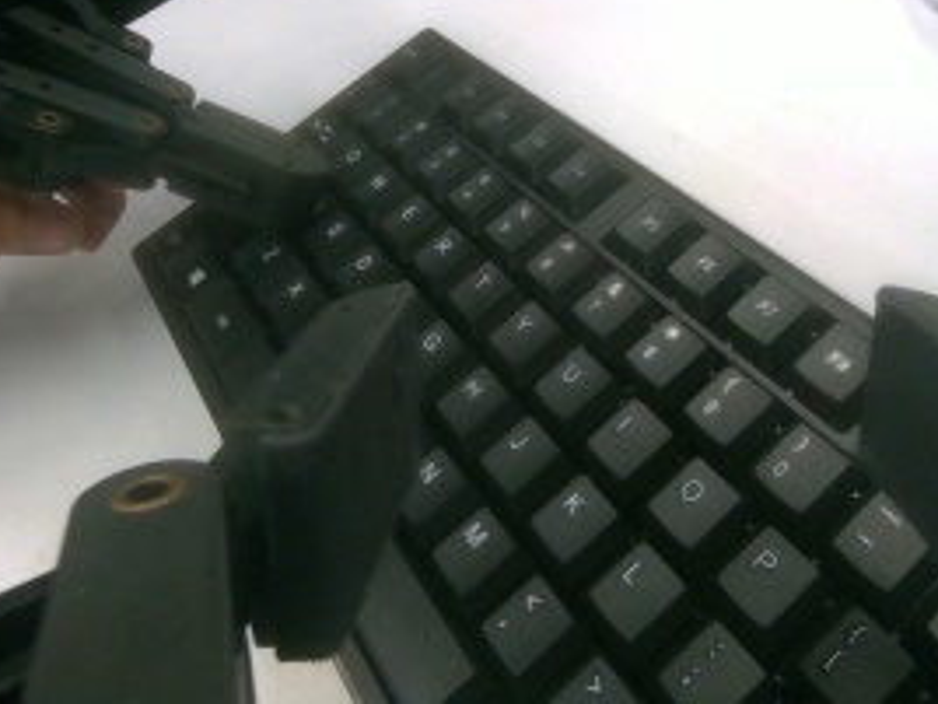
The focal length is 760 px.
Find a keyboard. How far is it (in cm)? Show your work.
Position in the image: (652, 551)
Endpoints: (340, 656), (847, 305)
Size in the image = sqrt((847 - 340)^2 + (656 - 305)^2) = 617 px
Physical size: about 12.7 cm
Depth = focal length * physical size / size in the image = 760 * 12.7 / 617 = 15.6 cm
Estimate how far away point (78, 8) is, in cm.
22.1
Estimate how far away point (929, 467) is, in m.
0.086
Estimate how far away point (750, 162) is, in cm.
22.2
